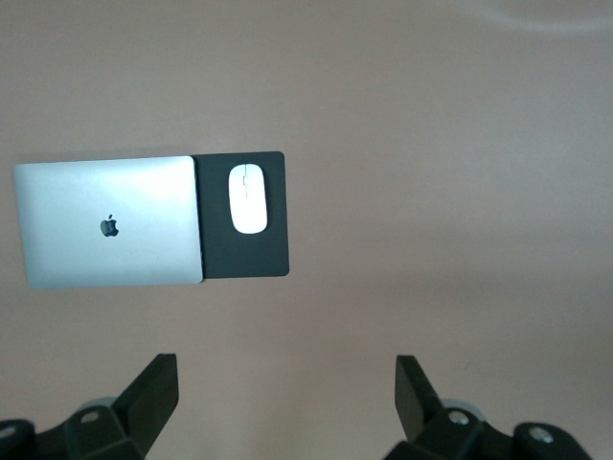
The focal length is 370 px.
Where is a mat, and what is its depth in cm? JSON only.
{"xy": [259, 254], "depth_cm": 62.5}
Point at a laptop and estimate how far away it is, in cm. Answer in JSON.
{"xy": [110, 222], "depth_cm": 61.2}
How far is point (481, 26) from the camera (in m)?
0.583
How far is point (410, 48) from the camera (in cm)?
58.7
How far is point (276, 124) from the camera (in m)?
0.602
